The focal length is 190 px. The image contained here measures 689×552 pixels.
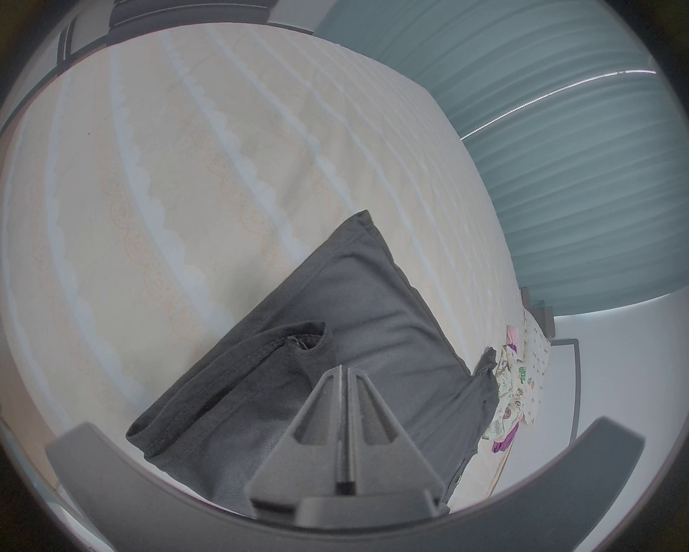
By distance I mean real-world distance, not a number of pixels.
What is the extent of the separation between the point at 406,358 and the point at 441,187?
14.09 inches

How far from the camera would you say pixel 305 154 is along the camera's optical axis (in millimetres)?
163

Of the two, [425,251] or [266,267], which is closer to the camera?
[266,267]

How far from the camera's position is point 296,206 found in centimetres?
15.1

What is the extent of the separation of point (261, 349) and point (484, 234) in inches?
26.66

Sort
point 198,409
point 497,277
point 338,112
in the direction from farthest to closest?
1. point 497,277
2. point 338,112
3. point 198,409

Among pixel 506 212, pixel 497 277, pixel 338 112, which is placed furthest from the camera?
pixel 506 212

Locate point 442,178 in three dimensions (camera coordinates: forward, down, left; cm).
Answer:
(36.8, -22.6, -23.0)

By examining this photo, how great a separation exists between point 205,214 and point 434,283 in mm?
279

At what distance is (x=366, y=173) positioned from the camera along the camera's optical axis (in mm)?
210

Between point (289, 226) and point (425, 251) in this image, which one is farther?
point (425, 251)

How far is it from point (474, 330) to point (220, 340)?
432 millimetres

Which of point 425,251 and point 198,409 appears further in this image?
point 425,251

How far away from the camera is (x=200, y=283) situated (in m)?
0.10

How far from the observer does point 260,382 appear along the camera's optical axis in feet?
0.34

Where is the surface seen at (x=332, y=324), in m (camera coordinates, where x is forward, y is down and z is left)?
(0.143, 0.038, 0.008)

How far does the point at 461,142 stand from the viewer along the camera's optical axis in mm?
723

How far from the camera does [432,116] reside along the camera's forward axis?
0.52 m

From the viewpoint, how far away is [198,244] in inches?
4.07

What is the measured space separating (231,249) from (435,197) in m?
0.35

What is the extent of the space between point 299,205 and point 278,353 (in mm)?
119

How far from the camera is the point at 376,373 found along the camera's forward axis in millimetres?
159

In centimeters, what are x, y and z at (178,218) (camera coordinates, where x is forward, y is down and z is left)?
(9.6, -3.9, 11.0)
